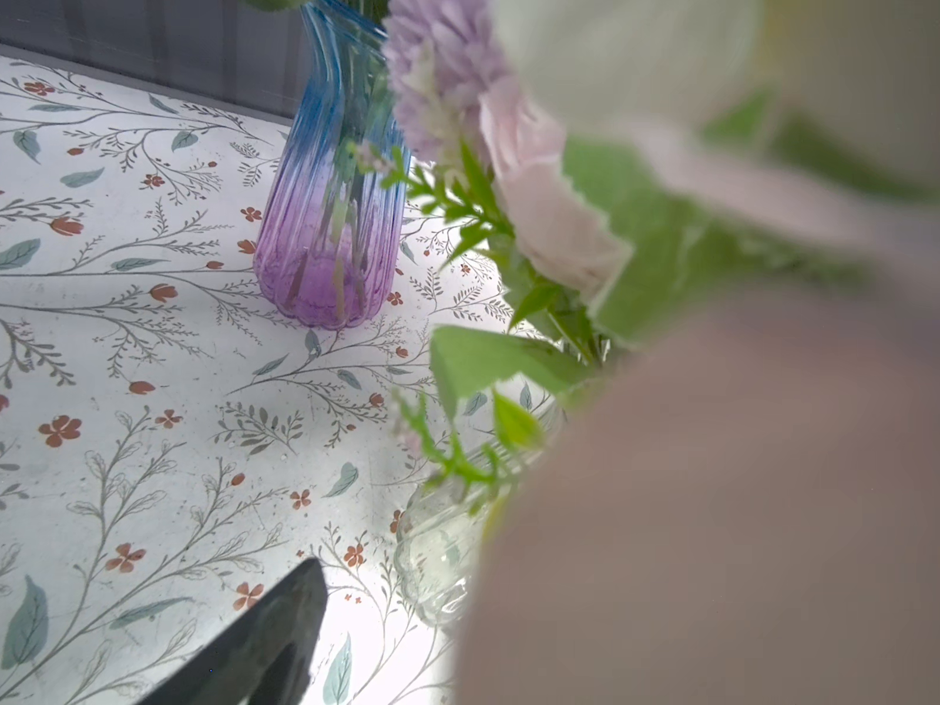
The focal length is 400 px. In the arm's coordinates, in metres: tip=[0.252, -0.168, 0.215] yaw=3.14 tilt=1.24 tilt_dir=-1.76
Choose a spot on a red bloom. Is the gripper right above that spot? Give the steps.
Red bloom: pixel (62, 432)
Spot straight below the gripper: (350, 670)
Offset right in the image ≈ -0.182 m
Offset up in the image ≈ 0.094 m
Image right, in the arm's axes = (cos(yaw), sin(yaw)) = (cos(3.14), sin(3.14)) = (-1.000, 0.002)
Image up, in the arm's axes = (-sin(yaw), cos(yaw)) = (-0.002, -1.000)
Move = offset right × image right + offset up × image up = -0.182 × (-1.000, 0.002) + 0.094 × (-0.002, -1.000) = (0.182, -0.094) m
Target = tip + move = (0.252, -0.168) + (0.182, -0.094) = (0.434, -0.262) m
Length of the move = √(0.182² + (-0.094)²) = 0.205 m
Lined up (within 0.02 m)? 0.205 ≥ 0.02, so no
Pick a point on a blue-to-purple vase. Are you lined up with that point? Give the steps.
Blue-to-purple vase: pixel (325, 260)
Spot straight below the gripper: (350, 670)
Offset right in the image ≈ -0.089 m
Offset up in the image ≈ 0.216 m
Image right, in the arm's axes = (cos(yaw), sin(yaw)) = (cos(3.14), sin(3.14)) = (-1.000, 0.002)
Image up, in the arm's axes = (-sin(yaw), cos(yaw)) = (-0.002, -1.000)
Move = offset right × image right + offset up × image up = -0.089 × (-1.000, 0.002) + 0.216 × (-0.002, -1.000) = (0.089, -0.216) m
Target = tip + move = (0.252, -0.168) + (0.089, -0.216) = (0.341, -0.384) m
Length of the move = √(0.089² + (-0.216)²) = 0.234 m
Lined up (within 0.02 m)? 0.234 ≥ 0.02, so no
